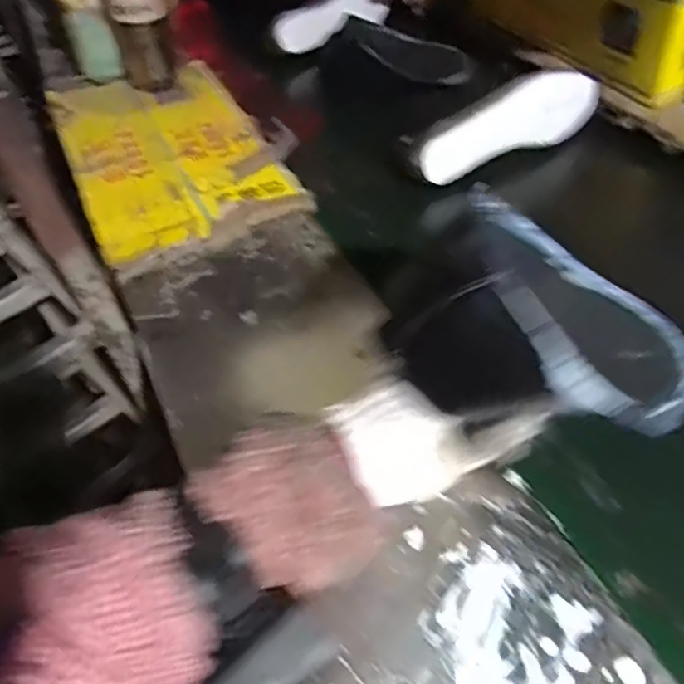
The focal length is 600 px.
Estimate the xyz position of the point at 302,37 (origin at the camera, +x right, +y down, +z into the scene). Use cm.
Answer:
(-6.7, -51.5, 101.1)

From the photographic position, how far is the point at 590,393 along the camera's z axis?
1.011ft

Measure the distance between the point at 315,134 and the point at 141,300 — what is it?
0.539m

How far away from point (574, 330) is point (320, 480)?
246mm

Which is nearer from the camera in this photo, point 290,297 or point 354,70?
point 290,297

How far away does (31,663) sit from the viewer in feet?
0.806

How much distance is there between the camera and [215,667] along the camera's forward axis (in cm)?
30.1

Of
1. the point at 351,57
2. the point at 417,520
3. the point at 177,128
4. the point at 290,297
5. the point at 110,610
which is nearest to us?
the point at 110,610

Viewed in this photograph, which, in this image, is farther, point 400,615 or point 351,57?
point 351,57

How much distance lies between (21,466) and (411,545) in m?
0.471

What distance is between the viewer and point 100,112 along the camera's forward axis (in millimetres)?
849

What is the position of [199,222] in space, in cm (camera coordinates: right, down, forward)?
(-15.8, -13.3, 66.1)

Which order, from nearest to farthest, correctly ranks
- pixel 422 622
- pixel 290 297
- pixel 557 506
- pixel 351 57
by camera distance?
pixel 422 622, pixel 557 506, pixel 290 297, pixel 351 57

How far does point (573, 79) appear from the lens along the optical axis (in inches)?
29.81

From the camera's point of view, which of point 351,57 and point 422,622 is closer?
point 422,622

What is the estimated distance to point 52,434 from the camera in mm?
676

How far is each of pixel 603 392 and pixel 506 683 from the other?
0.183m

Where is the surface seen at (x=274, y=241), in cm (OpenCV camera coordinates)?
(-7.3, -10.9, 64.4)

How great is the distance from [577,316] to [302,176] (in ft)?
2.205

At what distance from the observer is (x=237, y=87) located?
1014 mm

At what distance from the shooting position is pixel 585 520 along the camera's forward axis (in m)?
0.499

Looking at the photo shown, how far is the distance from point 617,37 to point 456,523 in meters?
0.662

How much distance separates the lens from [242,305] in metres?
0.581
